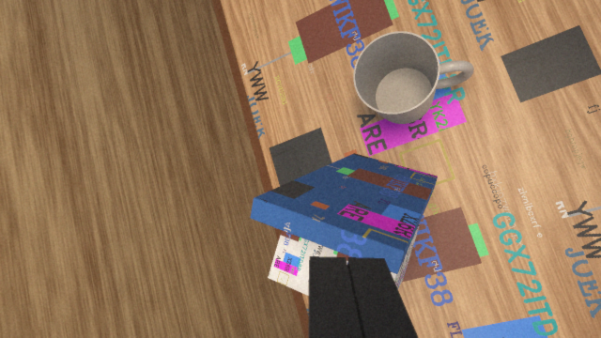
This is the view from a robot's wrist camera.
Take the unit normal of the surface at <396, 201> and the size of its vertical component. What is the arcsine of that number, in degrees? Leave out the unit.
14
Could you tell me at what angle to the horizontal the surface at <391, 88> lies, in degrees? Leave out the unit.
0
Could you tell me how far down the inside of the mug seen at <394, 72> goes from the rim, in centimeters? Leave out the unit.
8.2
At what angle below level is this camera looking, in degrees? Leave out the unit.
69
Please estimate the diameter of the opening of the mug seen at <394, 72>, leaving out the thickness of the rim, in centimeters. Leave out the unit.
7.7
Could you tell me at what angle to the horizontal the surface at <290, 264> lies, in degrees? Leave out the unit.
0
